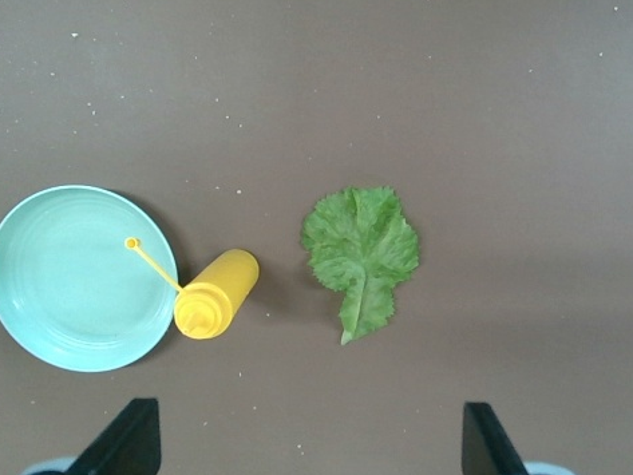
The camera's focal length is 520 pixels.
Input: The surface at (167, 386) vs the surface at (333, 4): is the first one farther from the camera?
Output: yep
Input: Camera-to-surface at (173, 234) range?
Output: ~22.1 in
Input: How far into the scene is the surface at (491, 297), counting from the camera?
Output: ~21.6 in
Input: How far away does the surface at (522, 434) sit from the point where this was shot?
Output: ~22.6 in
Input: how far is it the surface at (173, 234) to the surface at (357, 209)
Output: ~7.8 in
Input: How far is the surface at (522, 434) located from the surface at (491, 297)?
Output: ~6.5 in
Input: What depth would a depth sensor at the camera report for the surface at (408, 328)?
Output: ~22.1 in
